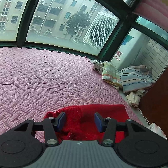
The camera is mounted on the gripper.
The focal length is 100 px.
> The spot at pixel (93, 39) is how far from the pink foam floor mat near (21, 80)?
56cm
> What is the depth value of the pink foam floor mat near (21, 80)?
24cm
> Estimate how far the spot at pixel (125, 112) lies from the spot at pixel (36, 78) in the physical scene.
29cm
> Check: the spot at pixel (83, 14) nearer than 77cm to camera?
Yes
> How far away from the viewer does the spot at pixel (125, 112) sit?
25cm
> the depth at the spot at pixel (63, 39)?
54cm
